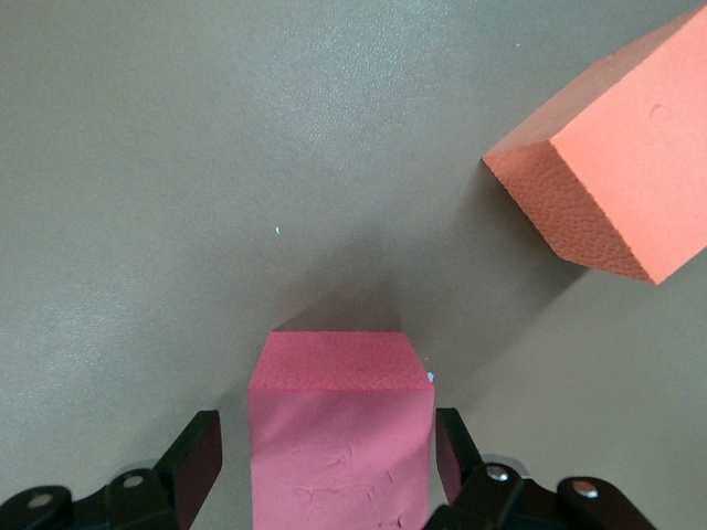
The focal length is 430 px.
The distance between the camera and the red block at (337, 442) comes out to 13.3 centimeters.
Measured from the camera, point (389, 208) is 18.2 centimeters away.
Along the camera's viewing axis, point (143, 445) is 19.4 centimeters out.
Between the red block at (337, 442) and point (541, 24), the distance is 17.9 centimeters.
